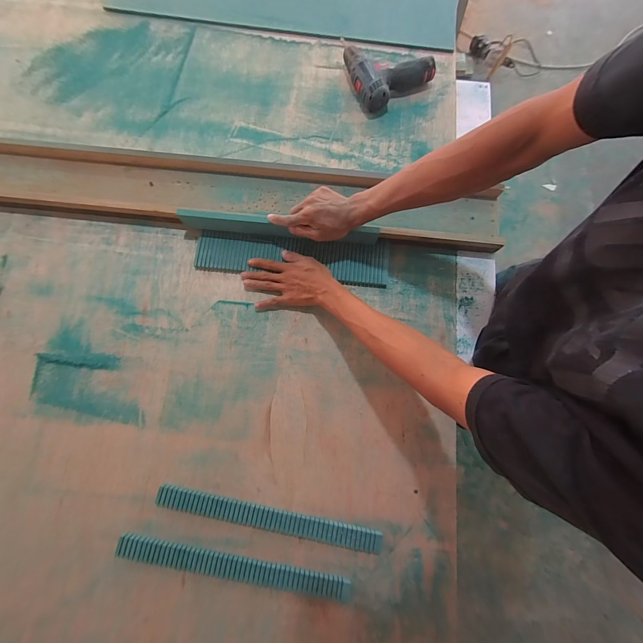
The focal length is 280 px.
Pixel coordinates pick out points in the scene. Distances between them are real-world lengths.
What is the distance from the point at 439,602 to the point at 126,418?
2.088 feet

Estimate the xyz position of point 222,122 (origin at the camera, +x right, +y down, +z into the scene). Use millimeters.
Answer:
(-230, -464, 643)

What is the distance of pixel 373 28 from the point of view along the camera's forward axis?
691 mm

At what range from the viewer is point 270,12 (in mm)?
695

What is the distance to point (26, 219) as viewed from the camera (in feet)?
1.934

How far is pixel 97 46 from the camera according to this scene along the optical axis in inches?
26.65

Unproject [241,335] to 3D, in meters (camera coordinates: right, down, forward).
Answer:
(-0.160, 0.028, 0.554)

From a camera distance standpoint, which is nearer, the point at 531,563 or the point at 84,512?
the point at 84,512

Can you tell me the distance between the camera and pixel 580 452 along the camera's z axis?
19.5cm

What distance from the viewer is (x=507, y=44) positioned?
161.4 centimetres

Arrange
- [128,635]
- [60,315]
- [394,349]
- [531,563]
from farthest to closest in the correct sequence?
[531,563]
[60,315]
[128,635]
[394,349]

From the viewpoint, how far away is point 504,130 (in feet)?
1.069

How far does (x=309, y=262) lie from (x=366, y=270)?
4.78 inches

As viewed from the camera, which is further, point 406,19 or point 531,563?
point 531,563

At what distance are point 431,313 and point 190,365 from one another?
49.4cm

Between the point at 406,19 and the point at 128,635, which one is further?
the point at 406,19

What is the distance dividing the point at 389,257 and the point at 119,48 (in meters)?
0.843

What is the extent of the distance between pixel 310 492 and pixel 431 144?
77.9 centimetres

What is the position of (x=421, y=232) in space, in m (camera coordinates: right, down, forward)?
(0.201, -0.180, 0.556)

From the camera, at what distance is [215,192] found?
0.594 meters

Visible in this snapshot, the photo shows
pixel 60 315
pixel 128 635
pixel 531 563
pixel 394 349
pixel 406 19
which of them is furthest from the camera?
pixel 531 563

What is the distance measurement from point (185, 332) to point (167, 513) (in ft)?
1.059

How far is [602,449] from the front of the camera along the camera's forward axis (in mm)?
184
